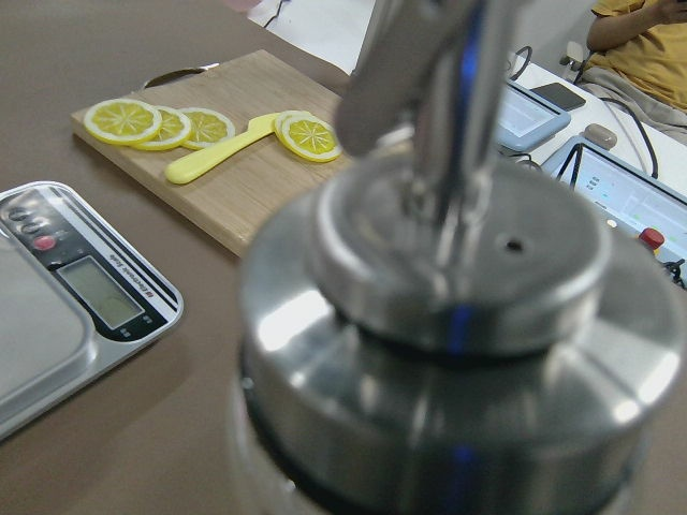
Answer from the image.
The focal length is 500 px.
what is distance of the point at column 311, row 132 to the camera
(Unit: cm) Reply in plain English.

The camera sees the point at column 311, row 132 at a depth of 44.8 cm.

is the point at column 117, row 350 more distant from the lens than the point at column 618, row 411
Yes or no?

yes

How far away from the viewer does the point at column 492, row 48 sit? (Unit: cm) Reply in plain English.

From where the picture was taken, the point at column 492, row 48 is about 11.1 cm away.

